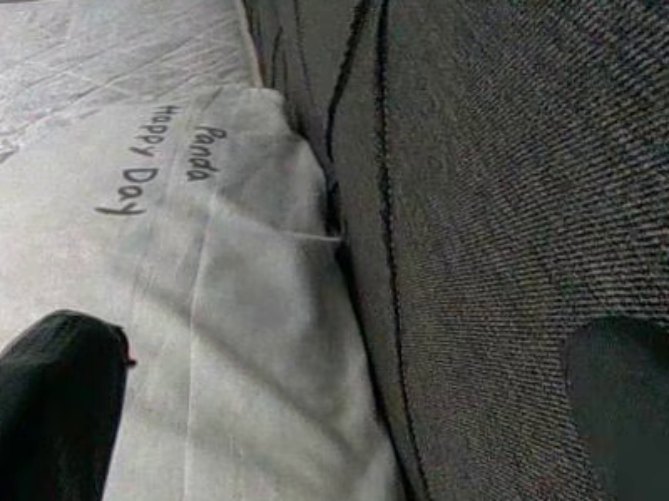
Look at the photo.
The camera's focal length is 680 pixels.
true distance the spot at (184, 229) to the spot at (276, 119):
19.3 cm
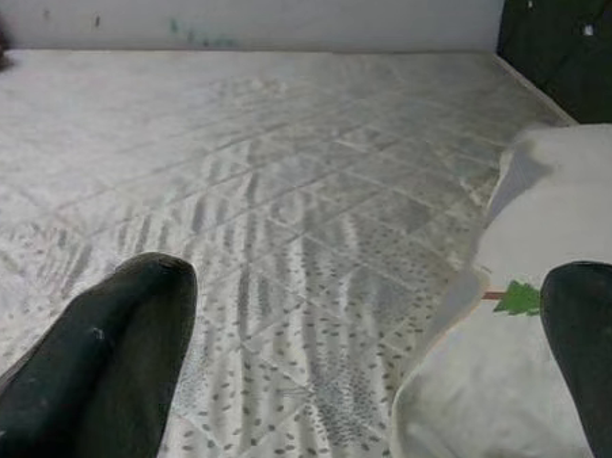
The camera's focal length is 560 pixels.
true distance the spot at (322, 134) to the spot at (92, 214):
43.0 cm
